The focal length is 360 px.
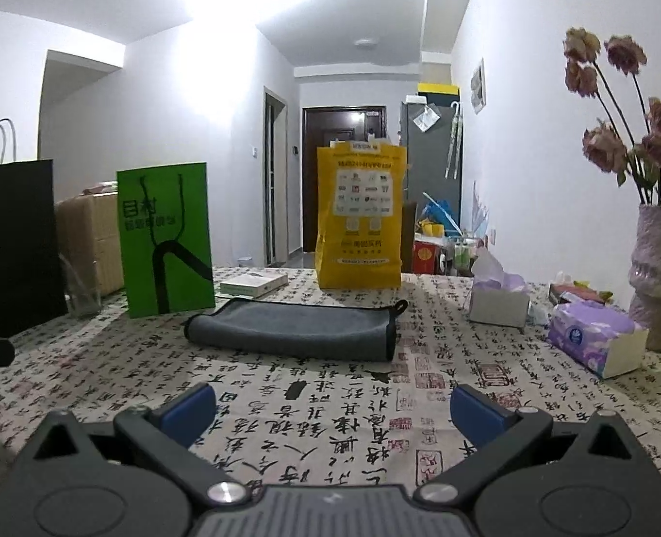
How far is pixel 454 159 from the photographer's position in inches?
123.23

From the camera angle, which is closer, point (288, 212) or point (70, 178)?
point (70, 178)

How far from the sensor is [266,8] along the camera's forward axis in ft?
9.22

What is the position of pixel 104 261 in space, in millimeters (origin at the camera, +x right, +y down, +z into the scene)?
(-502, -25, 689)

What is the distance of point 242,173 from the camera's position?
3.32m

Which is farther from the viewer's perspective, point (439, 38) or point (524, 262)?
point (439, 38)

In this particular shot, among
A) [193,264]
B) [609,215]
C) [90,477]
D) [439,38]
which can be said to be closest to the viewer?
[90,477]

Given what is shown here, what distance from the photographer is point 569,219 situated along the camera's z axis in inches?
39.89

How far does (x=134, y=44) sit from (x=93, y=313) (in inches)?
148.96

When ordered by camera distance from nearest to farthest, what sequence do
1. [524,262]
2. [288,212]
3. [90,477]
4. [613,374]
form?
[90,477]
[613,374]
[524,262]
[288,212]

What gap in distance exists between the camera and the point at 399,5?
2.72 m

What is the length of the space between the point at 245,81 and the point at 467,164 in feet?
7.37

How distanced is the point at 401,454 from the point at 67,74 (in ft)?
14.84

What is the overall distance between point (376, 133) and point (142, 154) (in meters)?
3.14

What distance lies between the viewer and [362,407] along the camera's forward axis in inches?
13.86

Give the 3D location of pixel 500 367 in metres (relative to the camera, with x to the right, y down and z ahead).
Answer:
(0.222, 0.126, 0.421)

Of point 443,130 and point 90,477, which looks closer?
point 90,477

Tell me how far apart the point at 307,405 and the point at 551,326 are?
1.289 ft

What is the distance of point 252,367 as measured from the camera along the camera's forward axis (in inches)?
17.21

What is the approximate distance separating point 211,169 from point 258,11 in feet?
5.57

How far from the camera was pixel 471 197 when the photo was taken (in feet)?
8.79

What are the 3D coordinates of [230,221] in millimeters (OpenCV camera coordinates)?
(-896, -431, 3156)

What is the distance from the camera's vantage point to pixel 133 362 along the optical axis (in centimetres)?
43.5
